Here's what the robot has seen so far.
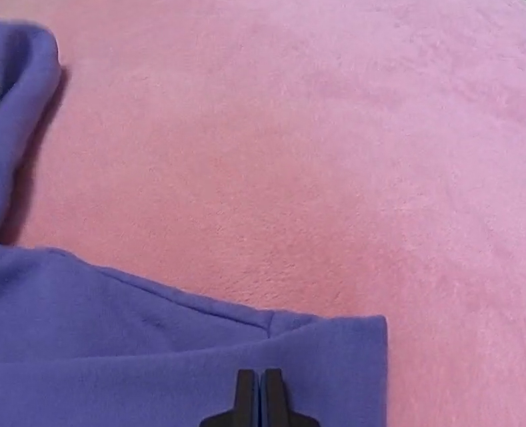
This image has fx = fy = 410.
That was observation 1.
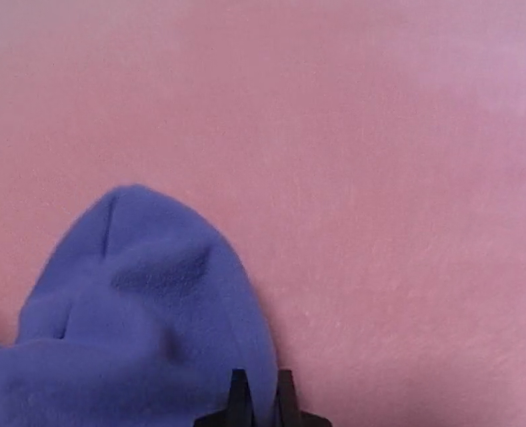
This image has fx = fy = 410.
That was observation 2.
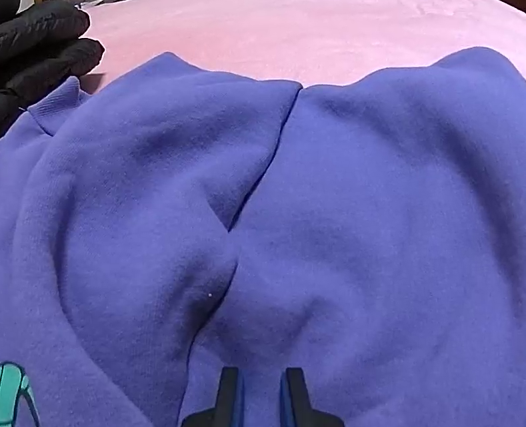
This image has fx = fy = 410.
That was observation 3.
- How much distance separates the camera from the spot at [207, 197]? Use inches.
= 5.9
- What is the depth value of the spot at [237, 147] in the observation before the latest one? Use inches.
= 8.2
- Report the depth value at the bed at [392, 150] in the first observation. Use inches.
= 7.6
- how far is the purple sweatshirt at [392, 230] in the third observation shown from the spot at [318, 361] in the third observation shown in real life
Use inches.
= 2.1
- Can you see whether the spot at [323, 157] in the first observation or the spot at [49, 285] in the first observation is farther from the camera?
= spot at [323, 157] in the first observation
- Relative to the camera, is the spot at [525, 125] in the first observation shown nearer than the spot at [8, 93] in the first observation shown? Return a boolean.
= true
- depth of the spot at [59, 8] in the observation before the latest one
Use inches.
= 16.8
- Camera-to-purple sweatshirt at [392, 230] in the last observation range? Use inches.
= 5.4
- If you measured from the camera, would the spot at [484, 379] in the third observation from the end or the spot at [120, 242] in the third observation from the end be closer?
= spot at [484, 379] in the third observation from the end
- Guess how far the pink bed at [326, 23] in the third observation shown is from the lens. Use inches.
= 23.4
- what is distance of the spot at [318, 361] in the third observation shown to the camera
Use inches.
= 4.4
